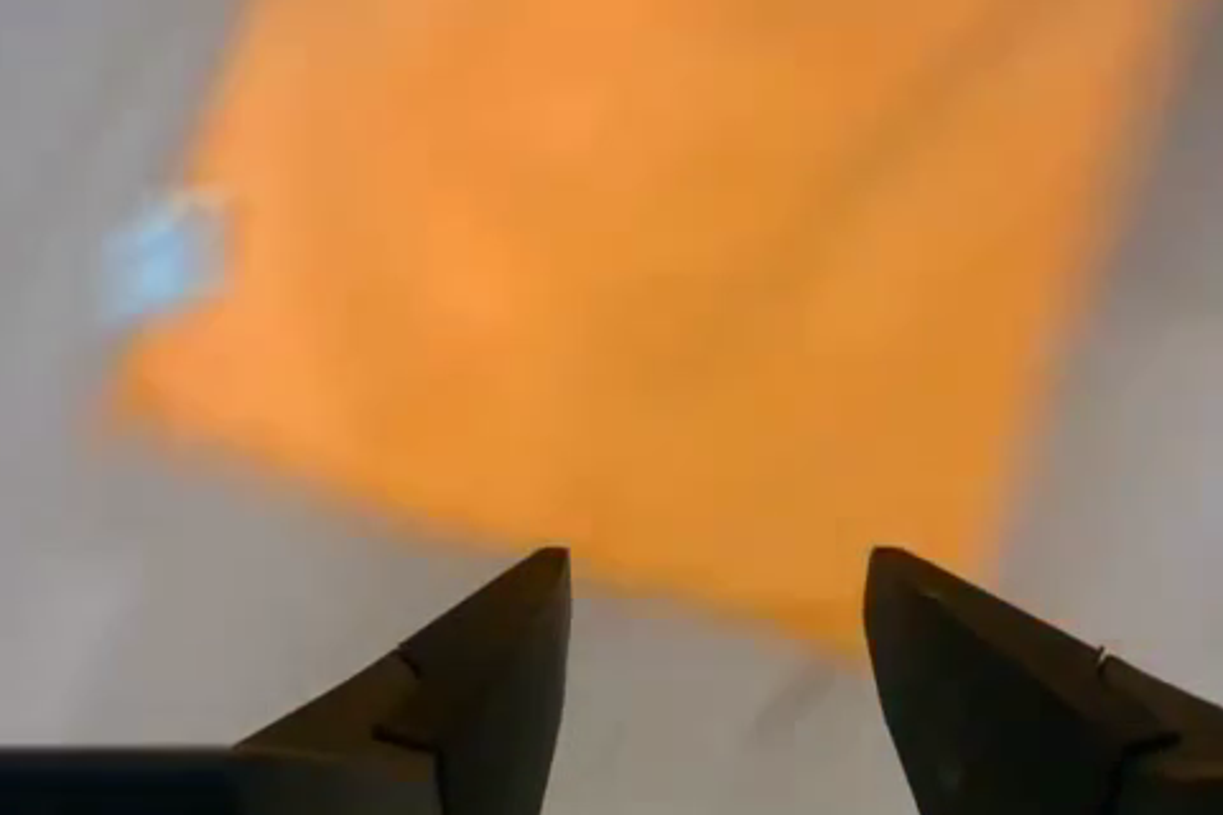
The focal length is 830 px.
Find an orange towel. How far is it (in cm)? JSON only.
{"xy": [668, 238], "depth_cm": 18.0}
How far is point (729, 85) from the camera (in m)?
0.179
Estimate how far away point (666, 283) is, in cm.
18.1
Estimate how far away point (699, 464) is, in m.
0.184
